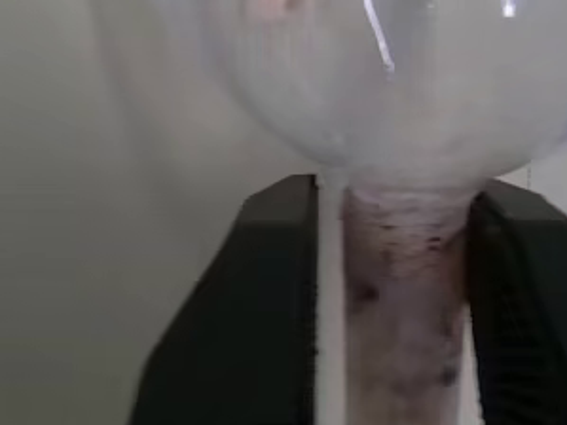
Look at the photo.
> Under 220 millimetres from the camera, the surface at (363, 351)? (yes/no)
Yes
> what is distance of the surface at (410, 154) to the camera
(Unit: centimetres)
About 8.9 centimetres
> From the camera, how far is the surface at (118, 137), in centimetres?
About 9.7 centimetres
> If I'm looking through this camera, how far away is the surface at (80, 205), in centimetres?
About 9.6 centimetres
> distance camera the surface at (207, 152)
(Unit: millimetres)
About 105 millimetres
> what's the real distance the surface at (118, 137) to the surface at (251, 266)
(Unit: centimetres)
About 3.5 centimetres
